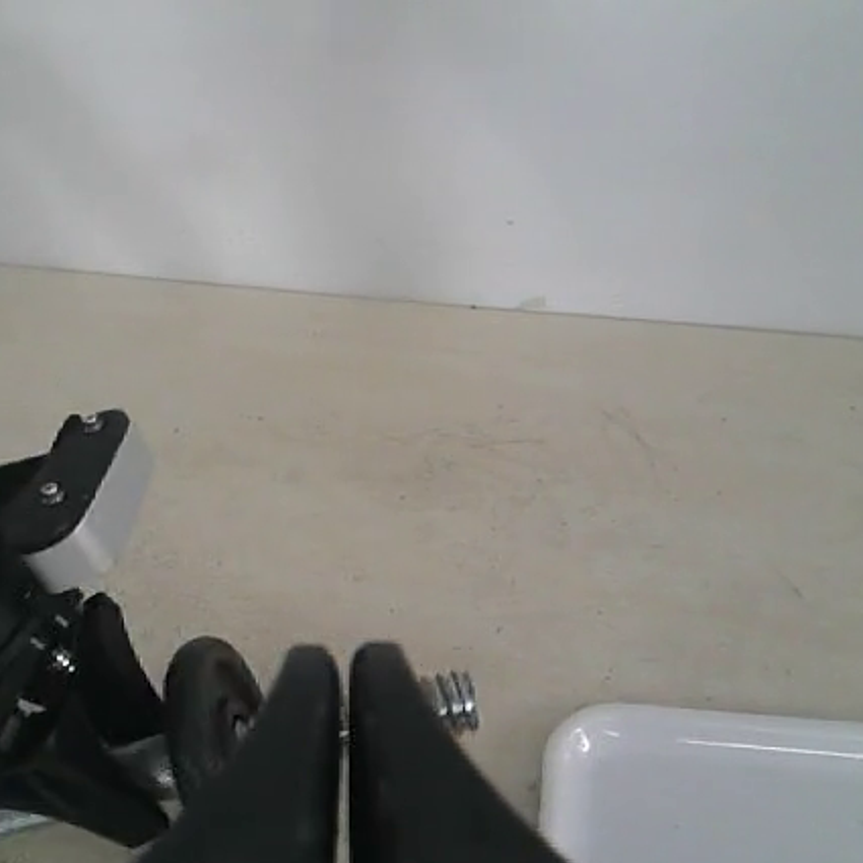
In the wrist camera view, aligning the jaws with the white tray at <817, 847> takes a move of 18 cm to the right and 20 cm down.
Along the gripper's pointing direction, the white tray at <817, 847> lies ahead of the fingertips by 20 cm.
